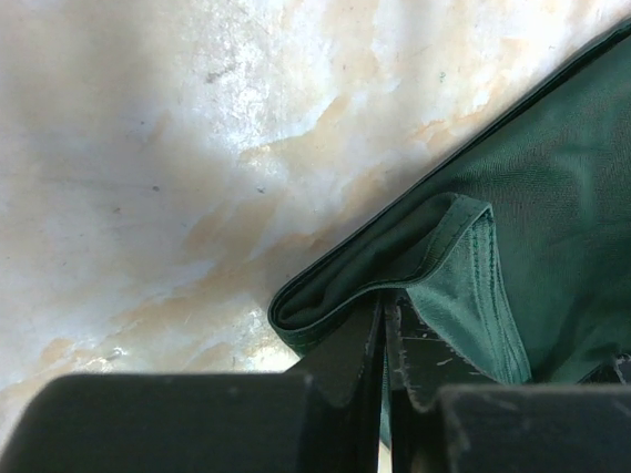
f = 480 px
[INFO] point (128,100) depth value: 9.1 centimetres
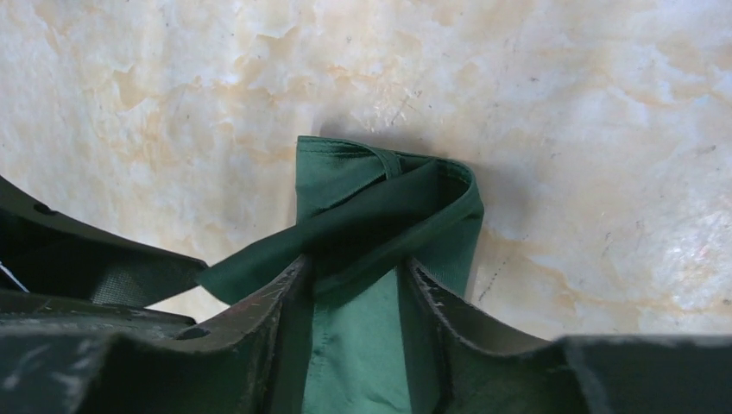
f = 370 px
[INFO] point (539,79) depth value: 13.4 centimetres
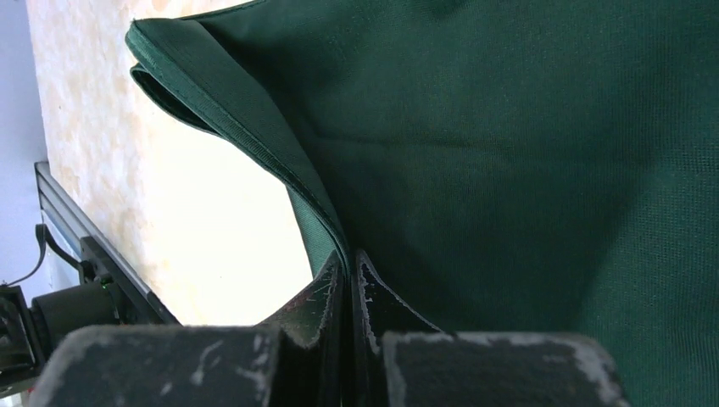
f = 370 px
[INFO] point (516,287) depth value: 11.8 centimetres
